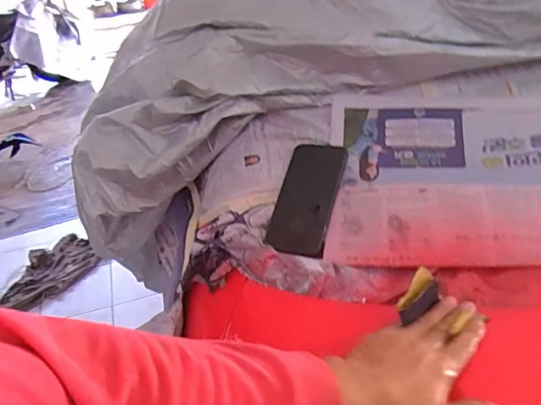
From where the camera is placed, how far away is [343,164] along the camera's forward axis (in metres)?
0.688

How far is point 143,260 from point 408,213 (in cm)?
79.2

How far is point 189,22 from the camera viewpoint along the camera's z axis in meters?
0.737

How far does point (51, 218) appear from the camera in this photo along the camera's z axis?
2.487 m

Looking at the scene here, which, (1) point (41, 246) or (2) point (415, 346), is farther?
(1) point (41, 246)

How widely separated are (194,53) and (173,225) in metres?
0.323

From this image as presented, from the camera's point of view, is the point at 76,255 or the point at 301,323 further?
the point at 76,255

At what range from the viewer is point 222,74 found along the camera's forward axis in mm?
701

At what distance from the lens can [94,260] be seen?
7.280ft

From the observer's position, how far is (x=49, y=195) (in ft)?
8.738

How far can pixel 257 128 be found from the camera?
0.745 m

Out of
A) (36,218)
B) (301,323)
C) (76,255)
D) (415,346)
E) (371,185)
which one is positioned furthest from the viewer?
(36,218)

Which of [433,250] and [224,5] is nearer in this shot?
[433,250]

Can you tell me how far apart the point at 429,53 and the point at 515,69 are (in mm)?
147

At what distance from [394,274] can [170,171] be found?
37.0 cm

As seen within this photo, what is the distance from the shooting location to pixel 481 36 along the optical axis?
0.711 m

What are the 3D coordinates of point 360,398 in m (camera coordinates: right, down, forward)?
(0.079, 0.172, 0.427)

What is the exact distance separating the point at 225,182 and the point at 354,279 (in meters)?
0.266

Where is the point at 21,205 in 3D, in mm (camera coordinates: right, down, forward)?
(-1348, 16, 2636)

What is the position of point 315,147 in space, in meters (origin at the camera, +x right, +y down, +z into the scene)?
(0.065, -0.080, 0.713)

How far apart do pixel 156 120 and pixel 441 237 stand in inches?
17.23

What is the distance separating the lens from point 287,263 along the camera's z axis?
617mm

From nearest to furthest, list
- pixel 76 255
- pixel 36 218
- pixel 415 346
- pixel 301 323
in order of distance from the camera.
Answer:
pixel 415 346 → pixel 301 323 → pixel 76 255 → pixel 36 218
